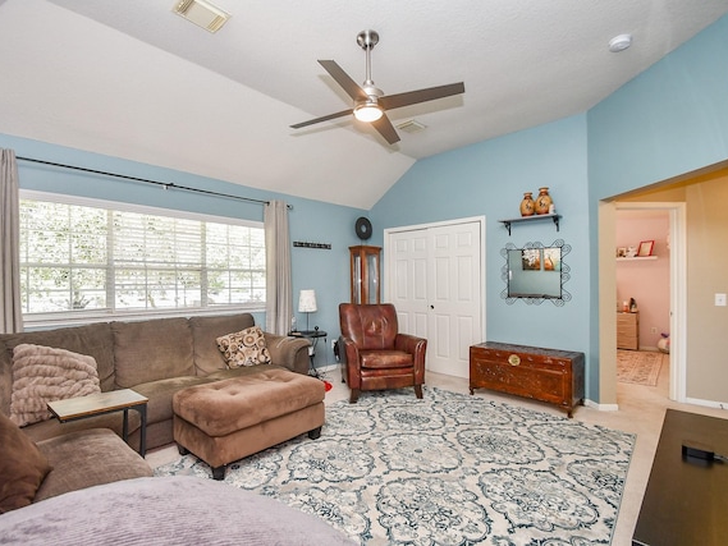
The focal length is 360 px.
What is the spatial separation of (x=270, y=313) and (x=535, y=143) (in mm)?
3642

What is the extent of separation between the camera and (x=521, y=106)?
3.66 meters

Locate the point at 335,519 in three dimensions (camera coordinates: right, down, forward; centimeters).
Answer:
(-15, 130, 191)

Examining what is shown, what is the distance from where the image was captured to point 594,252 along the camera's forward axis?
12.1 feet

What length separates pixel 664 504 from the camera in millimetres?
1121

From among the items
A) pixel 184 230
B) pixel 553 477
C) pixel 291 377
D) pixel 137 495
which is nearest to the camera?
pixel 137 495

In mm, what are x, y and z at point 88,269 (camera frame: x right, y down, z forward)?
(-2458, -35, 3161)

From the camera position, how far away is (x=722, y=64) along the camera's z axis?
2371 mm

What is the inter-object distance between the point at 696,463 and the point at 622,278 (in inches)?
271

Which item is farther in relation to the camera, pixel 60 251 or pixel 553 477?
pixel 60 251

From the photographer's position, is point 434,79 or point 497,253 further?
point 497,253

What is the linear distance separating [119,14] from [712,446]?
150 inches

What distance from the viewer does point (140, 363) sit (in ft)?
9.79

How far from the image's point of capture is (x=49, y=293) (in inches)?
116

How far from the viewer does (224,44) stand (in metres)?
2.58

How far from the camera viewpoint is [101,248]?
3.23m

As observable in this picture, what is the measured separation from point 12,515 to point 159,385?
248 cm

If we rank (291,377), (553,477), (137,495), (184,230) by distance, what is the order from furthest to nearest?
(184,230), (291,377), (553,477), (137,495)

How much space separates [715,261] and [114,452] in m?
5.17

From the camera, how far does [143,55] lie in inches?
104

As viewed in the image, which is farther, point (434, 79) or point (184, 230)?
point (184, 230)

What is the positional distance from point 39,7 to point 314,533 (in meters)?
3.24

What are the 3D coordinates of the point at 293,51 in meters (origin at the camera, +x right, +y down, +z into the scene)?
(-0.53, -1.65, 2.68)
